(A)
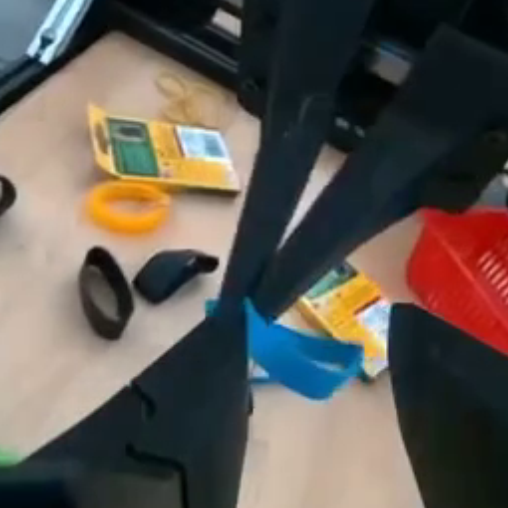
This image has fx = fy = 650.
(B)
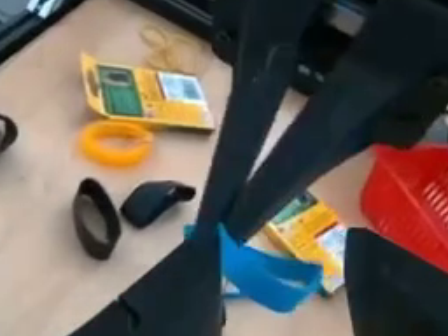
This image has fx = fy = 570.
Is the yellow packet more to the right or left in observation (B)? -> Left.
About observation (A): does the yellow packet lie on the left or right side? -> Left.
